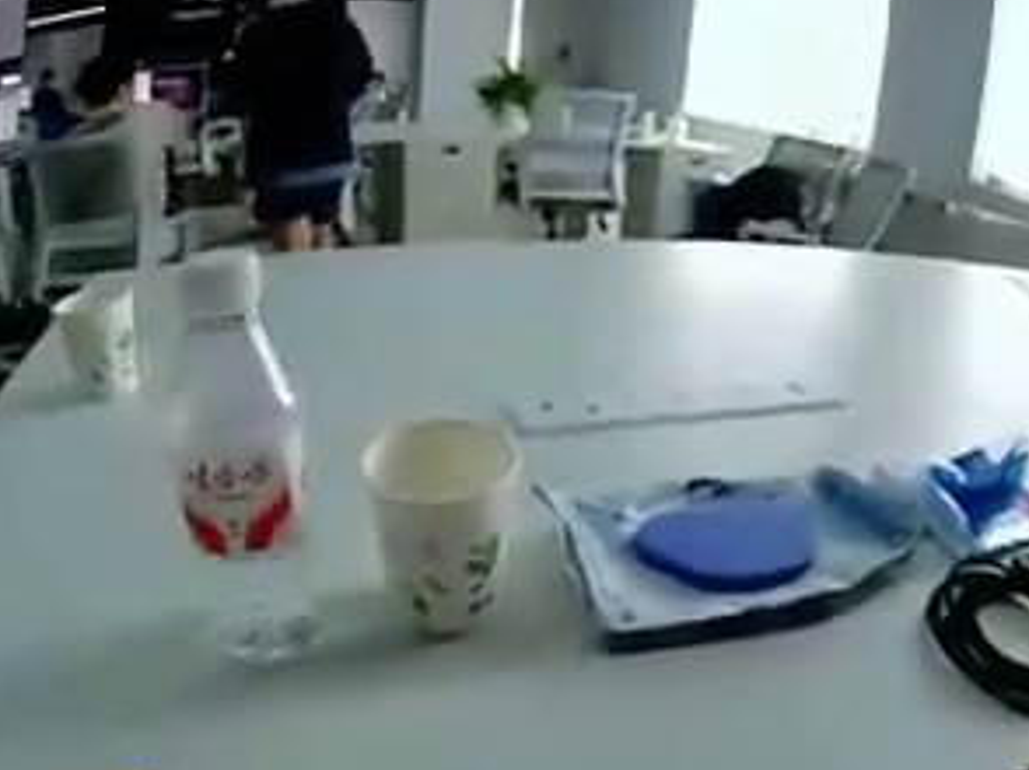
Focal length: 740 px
Input: If the blue disc were nudged slightly to the right in the image, would the gap between it and the paper cup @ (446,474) in the photo shrink?
Output: No
Input: Should a planner that only sees the right half of the picture be able to grasp the blue disc?
Output: Yes
